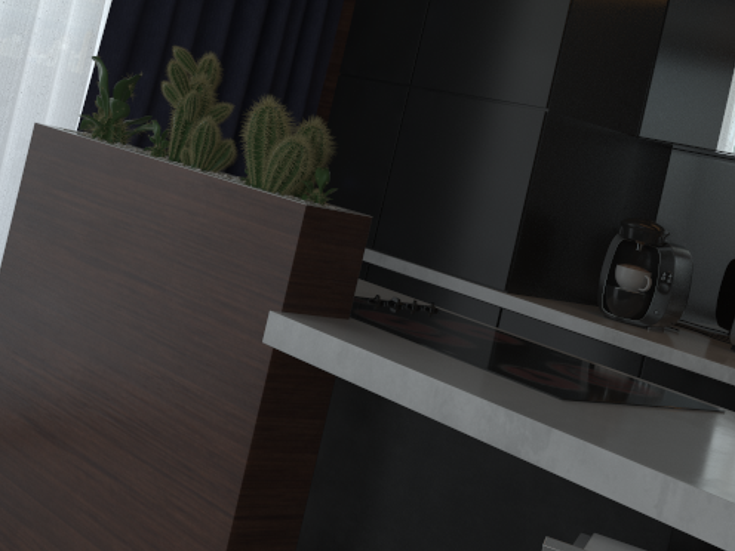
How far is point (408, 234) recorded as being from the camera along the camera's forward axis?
14.2 feet

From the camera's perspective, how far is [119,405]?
2.78m

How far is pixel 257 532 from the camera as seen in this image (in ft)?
8.35

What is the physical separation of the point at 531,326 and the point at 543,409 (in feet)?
6.07

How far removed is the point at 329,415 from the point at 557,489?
53 centimetres

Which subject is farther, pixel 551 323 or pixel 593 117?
pixel 593 117

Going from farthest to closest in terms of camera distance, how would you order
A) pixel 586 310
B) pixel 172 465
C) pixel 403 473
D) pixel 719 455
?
1. pixel 586 310
2. pixel 172 465
3. pixel 403 473
4. pixel 719 455

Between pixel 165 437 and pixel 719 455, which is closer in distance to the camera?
pixel 719 455

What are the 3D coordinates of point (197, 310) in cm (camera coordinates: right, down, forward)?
(-34, 7, 263)

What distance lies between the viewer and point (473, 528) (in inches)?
91.9

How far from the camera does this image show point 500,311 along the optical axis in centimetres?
405

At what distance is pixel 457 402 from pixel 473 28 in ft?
7.64

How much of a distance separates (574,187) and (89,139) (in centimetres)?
174

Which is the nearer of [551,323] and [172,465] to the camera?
[172,465]

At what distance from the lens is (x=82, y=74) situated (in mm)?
3997

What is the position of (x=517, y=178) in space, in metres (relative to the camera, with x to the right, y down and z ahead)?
(0.45, -0.30, 4.04)

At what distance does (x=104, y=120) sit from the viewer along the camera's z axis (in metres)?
3.05

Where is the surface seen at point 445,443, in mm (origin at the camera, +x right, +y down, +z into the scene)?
(132, 289, 2393)

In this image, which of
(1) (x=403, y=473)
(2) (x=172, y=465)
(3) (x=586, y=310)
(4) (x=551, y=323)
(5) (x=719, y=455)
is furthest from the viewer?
(3) (x=586, y=310)

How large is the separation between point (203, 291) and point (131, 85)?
2.26 feet

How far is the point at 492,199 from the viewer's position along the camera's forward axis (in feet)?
13.5

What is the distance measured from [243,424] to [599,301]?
71.3 inches

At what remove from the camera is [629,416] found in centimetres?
227
